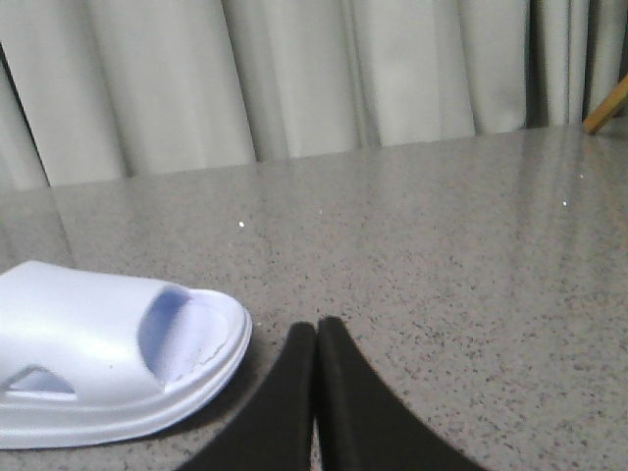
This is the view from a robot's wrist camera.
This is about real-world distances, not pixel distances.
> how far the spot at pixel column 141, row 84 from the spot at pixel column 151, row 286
39.8 centimeters
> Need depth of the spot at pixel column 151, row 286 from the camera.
26.3 centimeters
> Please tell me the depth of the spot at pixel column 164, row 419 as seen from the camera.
21.4 centimeters
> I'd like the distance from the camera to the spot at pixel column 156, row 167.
62.5 centimeters
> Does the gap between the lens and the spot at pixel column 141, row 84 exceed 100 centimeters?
nope
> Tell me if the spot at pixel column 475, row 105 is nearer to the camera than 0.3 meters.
nope
